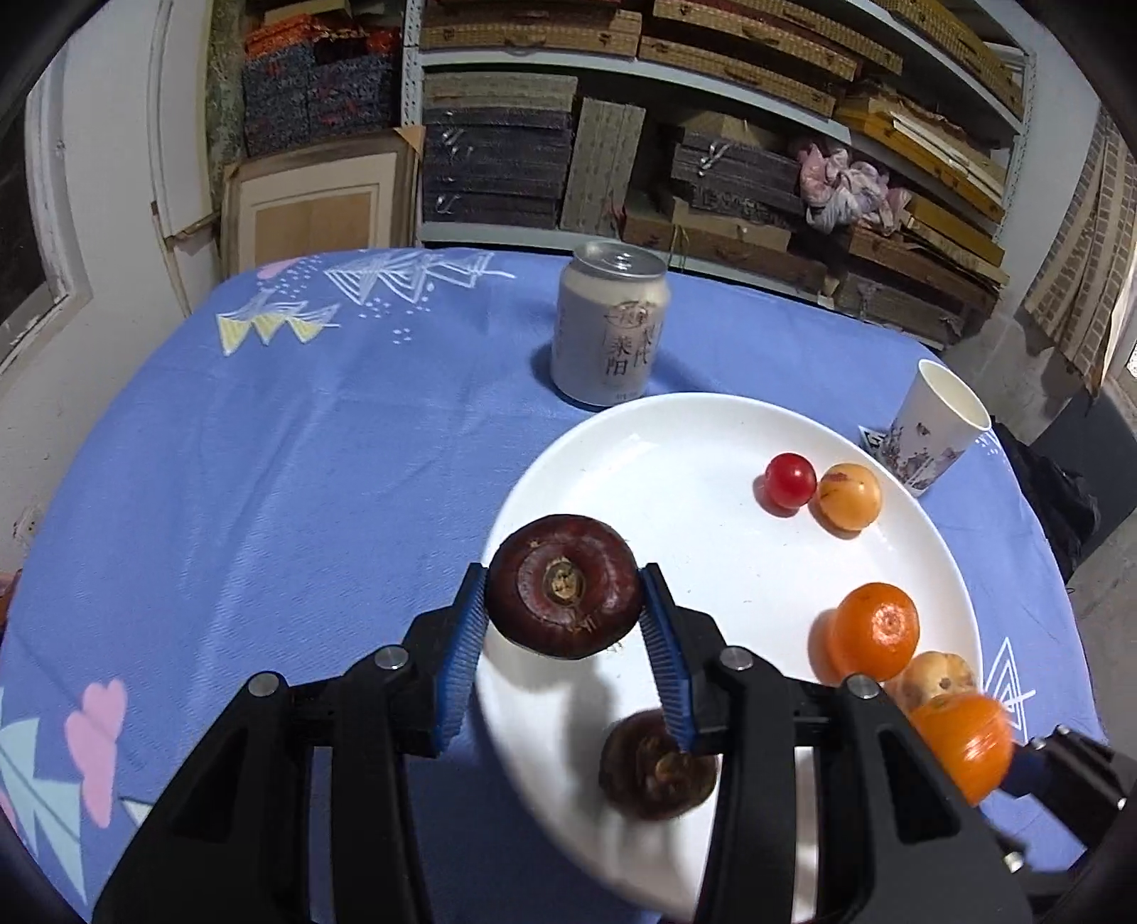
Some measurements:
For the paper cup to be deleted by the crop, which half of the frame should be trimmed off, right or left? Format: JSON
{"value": "right"}
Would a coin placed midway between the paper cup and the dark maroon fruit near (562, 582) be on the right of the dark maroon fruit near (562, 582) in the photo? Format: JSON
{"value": "yes"}
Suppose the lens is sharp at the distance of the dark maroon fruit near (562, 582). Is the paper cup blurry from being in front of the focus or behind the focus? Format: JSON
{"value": "behind the focus"}
